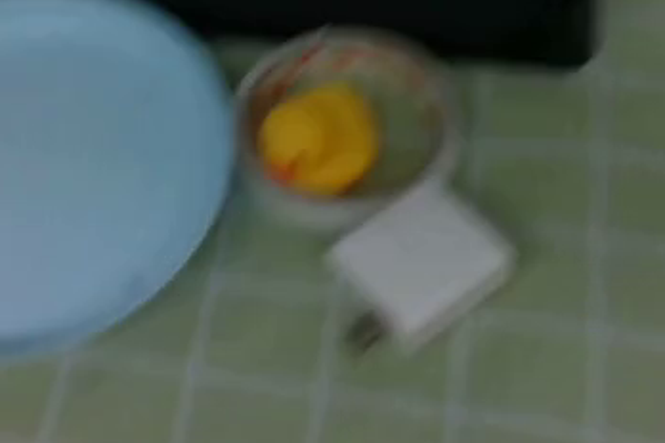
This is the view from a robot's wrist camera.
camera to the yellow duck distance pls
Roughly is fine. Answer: 443 millimetres
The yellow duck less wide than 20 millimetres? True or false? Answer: false
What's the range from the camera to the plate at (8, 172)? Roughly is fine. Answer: 487 millimetres
